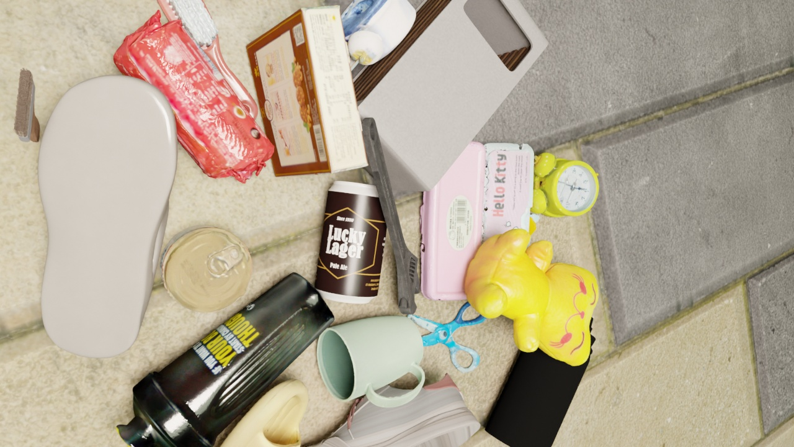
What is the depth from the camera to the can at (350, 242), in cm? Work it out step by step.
Edge pixels: (361, 183), (343, 302)
True size parallel to the image plane ≈ 13.4 cm
Size in pixels = √((361 − 343)² + (302 − 183)²) = 120 px
Focal length ≈ 570 px
Depth = focal length × true size / size in pixels = 570 × 13.4 / 120 = 63.6 cm
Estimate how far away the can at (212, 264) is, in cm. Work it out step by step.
Edge pixels: (161, 268), (252, 268)
True size parallel to the image plane ≈ 9.3 cm
Size in pixels = 252 − 161 = 91 px
Depth = focal length × true size / size in pixels = 570 × 9.3 / 91 = 58.3 cm
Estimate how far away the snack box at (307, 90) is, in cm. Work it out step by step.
Edge pixels: (301, 8), (337, 171)
True size parallel to the image plane ≈ 16.4 cm
Size in pixels = √((337 − 301)² + (171 − 8)²) = 167 px
Depth = focal length × true size / size in pixels = 570 × 16.4 / 167 = 56.0 cm
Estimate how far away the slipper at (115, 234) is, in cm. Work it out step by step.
Edge pixels: (106, 75), (106, 357)
True size parallel to the image plane ≈ 26.3 cm
Size in pixels = 357 − 75 = 282 px
Depth = focal length × true size / size in pixels = 570 × 26.3 / 282 = 53.2 cm
